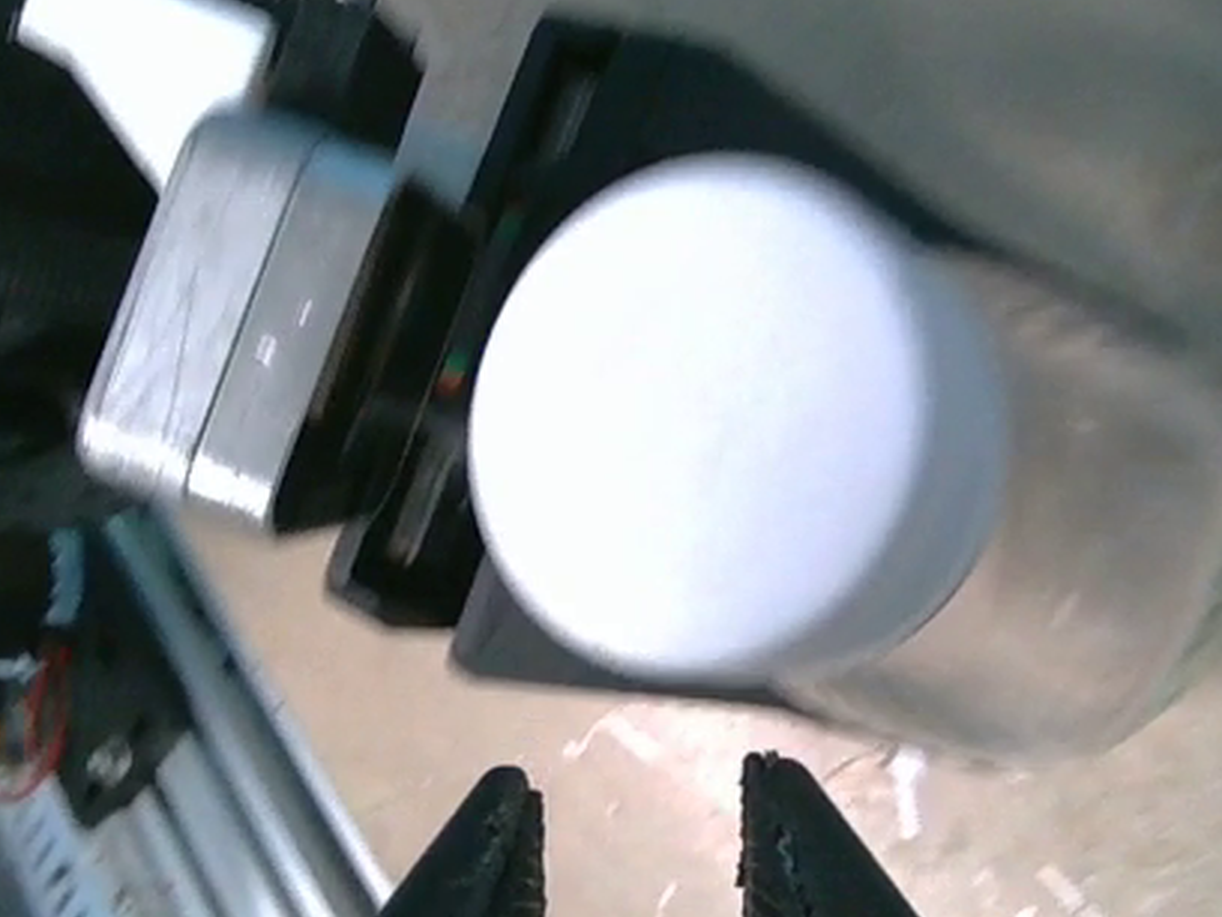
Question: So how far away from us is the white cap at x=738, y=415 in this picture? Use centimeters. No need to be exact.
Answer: 9

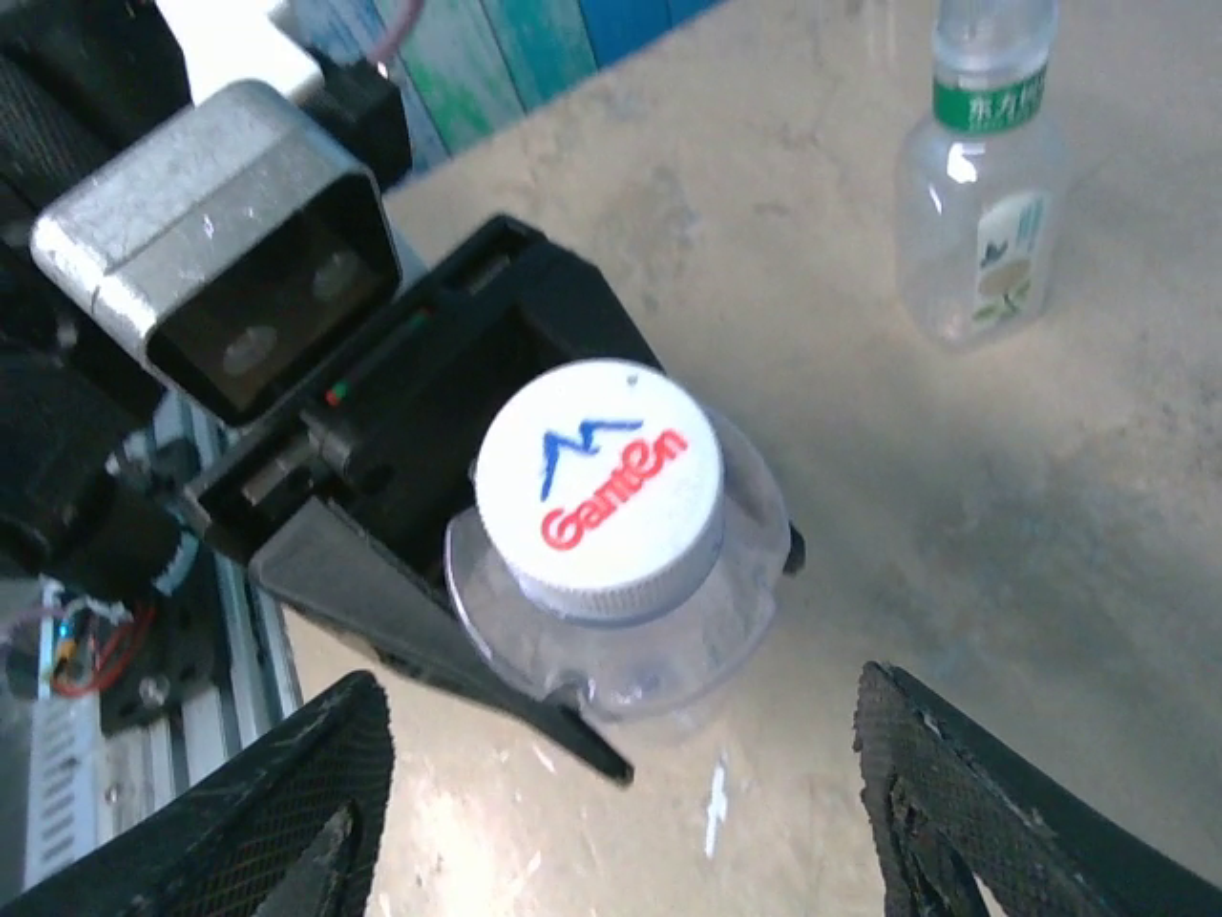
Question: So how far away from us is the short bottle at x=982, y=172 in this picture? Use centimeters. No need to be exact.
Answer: 30

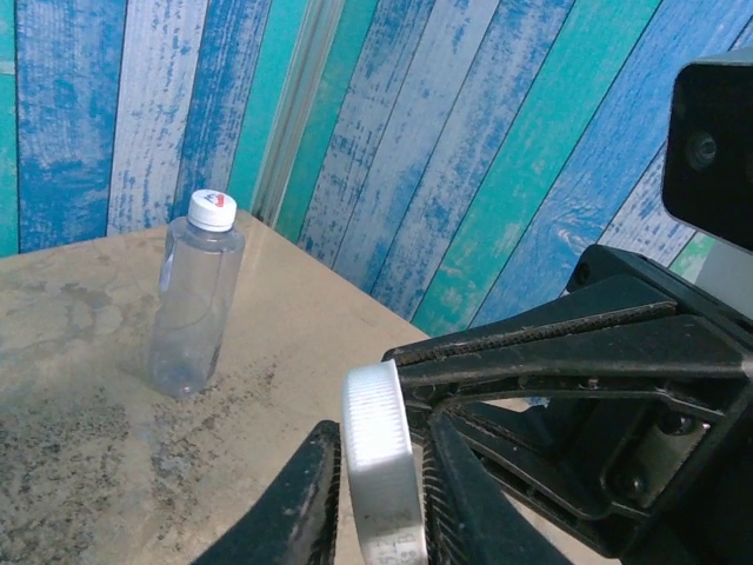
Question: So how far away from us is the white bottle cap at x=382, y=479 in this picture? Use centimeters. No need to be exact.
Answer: 8

